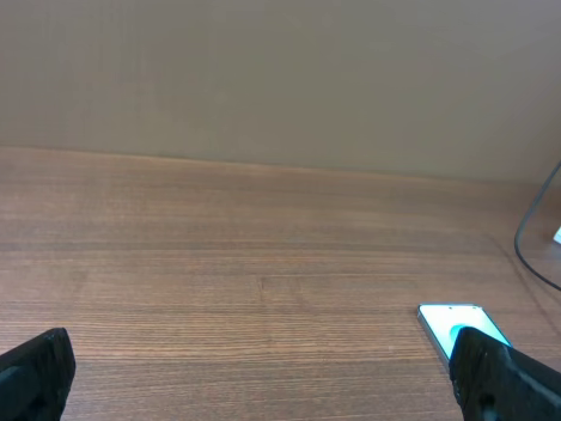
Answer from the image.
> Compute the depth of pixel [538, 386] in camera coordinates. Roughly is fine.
68 millimeters.
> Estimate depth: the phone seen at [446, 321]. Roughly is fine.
365 millimeters.
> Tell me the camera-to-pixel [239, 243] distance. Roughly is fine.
434 millimeters.
